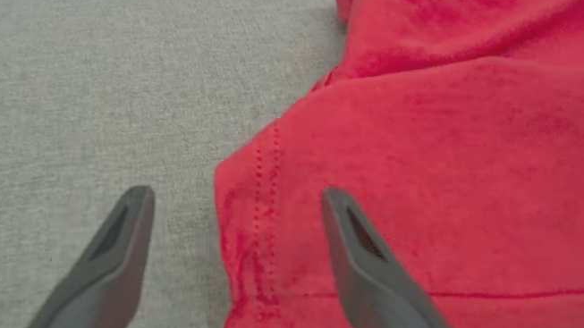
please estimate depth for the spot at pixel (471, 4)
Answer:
Close to 23.3 cm.
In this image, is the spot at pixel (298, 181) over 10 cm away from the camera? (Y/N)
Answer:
Y
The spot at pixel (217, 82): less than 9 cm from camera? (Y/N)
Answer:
N
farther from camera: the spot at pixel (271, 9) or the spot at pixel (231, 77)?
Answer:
I'd go with the spot at pixel (271, 9).
